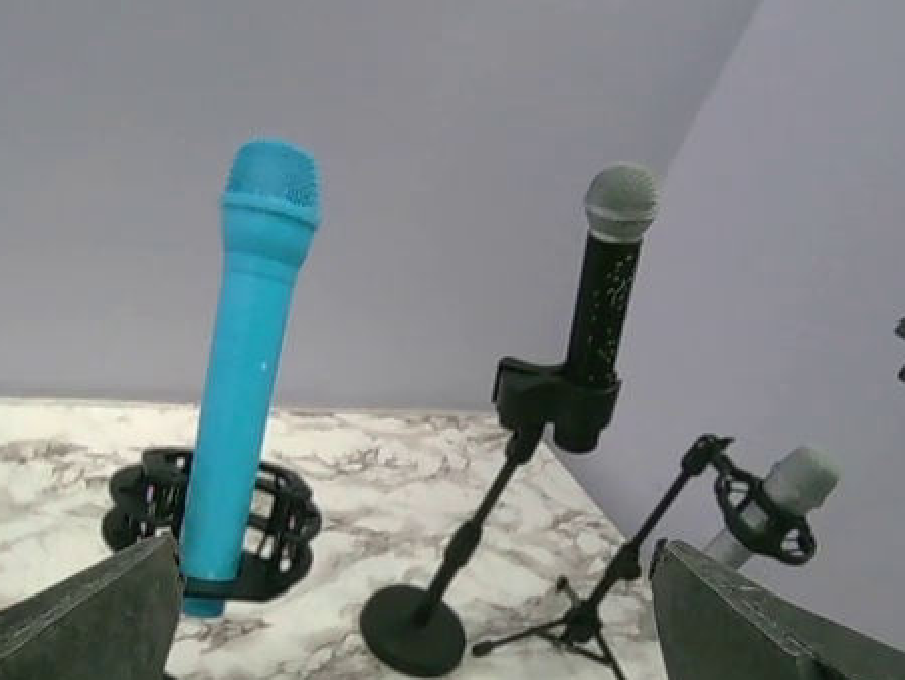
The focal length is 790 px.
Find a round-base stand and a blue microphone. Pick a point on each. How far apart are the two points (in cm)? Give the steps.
Round-base stand: pixel (427, 648), depth ≈ 76.5 cm
Blue microphone: pixel (270, 198), depth ≈ 36.6 cm
Difference across the image ≈ 31.2 cm
Depth difference = 76.5 - 36.6 = 39.9 cm
Straight-line distance = √(difference across the image² + depth difference²) = √(31.2² + 39.9²) = 50.7 cm
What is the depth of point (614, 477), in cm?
116.0
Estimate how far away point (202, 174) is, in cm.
77.6
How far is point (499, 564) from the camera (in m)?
0.939
